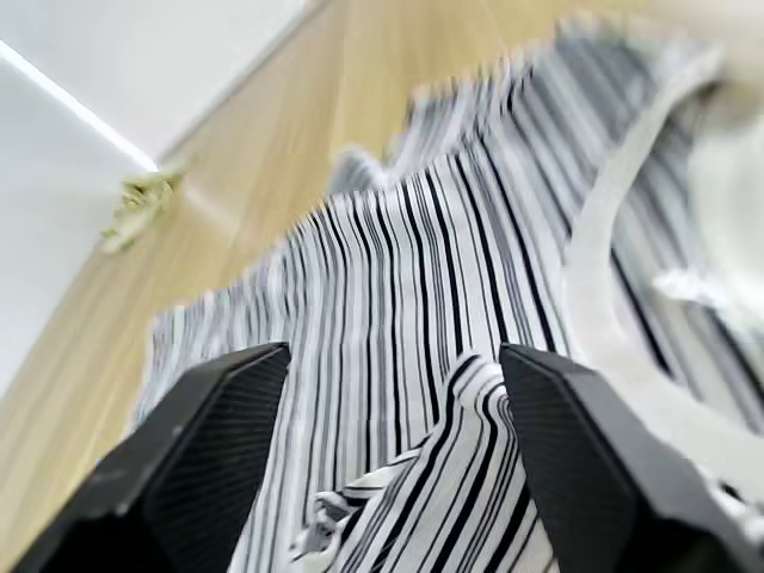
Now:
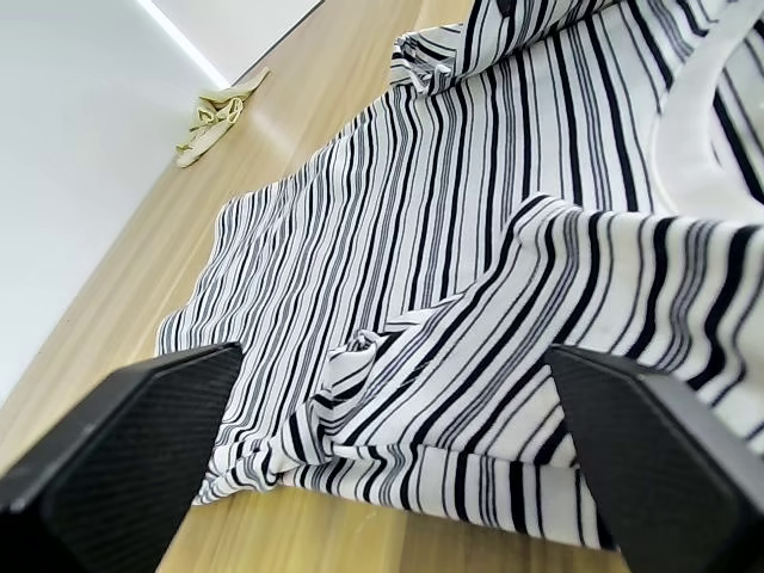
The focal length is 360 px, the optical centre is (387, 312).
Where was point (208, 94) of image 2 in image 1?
[132, 179]
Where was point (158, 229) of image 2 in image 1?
[85, 330]
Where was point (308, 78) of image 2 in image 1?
[237, 164]
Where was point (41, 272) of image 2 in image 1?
out of view
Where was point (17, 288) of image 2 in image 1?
out of view
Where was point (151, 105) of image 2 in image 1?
[69, 194]
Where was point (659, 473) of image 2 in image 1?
on the gripper
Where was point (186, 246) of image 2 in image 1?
[118, 353]
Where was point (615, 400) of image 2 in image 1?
on the gripper
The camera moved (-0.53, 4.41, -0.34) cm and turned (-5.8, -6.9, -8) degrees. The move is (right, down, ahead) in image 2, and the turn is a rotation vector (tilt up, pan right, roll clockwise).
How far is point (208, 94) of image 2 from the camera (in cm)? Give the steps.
In image 1: (132, 179)
Lens distortion: small
With the camera's turn undone = (132, 179) rotated by (5.8, 6.9, 8) degrees = (204, 116)
Shift in y = 116 - 94 = 22 px
Pixels from centre = 116 - 312 = -196 px
Depth = (focal length * move down - pixels from centre * move ahead) / shift = (360 * 4.41 - (-196) * (-0.34)) / 22 = (1587.6 - 66.64) / 22 = 1520.96 / 22 = 69.1 cm
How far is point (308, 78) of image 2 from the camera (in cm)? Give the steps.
In image 1: (237, 164)
Lens distortion: small
With the camera's turn undone = (237, 164) rotated by (5.8, 6.9, 8) degrees = (304, 109)
Shift in y = 109 - 78 = 31 px
Pixels from centre = 109 - 312 = -203 px
Depth = (focal length * move down - pixels from centre * move ahead) / shift = (360 * 4.41 - (-203) * (-0.34)) / 31 = (1587.6 - 69.02) / 31 = 1518.58 / 31 = 49.0 cm
